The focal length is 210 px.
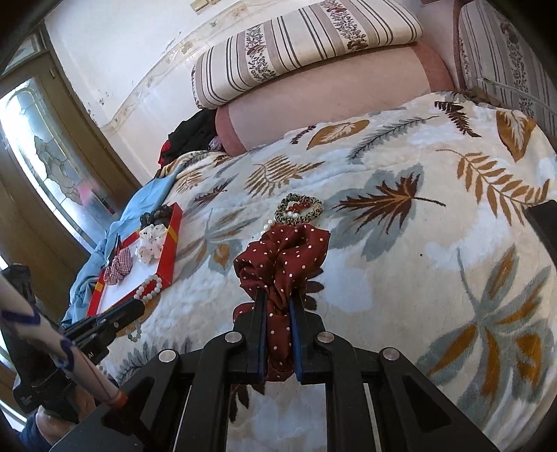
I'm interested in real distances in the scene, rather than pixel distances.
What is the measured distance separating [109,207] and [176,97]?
0.768 m

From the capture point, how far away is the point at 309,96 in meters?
0.496

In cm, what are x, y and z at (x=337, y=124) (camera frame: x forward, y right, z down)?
(45.5, 15.3, -28.5)

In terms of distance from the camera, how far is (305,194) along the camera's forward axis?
0.299m

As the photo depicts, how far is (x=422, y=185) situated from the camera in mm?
204

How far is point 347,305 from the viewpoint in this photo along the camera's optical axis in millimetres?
158

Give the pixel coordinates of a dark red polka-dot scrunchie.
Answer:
(282, 257)

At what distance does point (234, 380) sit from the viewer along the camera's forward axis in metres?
0.062

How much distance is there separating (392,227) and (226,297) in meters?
0.190

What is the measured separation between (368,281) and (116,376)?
14.43 inches

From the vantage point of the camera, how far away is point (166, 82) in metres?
0.748

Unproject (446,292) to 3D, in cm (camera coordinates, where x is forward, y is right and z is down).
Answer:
(12.0, 13.0, 4.0)

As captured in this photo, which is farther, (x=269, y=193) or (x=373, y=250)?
(x=269, y=193)

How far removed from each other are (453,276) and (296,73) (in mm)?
611

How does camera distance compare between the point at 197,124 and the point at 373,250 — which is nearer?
the point at 373,250

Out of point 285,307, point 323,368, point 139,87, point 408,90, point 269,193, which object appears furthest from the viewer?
point 139,87

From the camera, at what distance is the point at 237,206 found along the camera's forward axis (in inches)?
14.32

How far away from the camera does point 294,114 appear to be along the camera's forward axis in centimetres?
54.2
